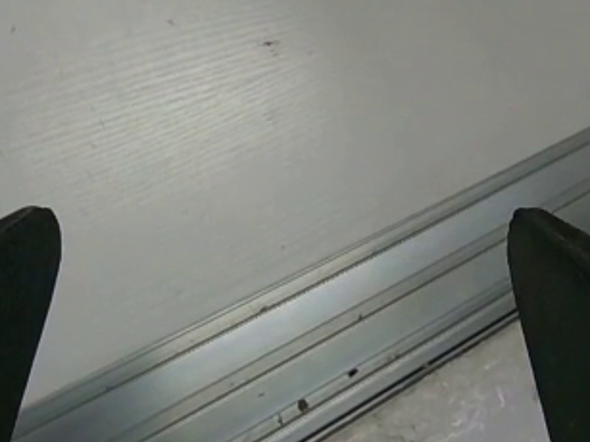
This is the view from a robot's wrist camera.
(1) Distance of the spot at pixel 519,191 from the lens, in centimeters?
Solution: About 44.6 cm
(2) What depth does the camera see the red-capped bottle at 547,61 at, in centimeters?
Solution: Not found
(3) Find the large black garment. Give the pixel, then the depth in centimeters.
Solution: Not found
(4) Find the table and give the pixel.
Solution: 287,302
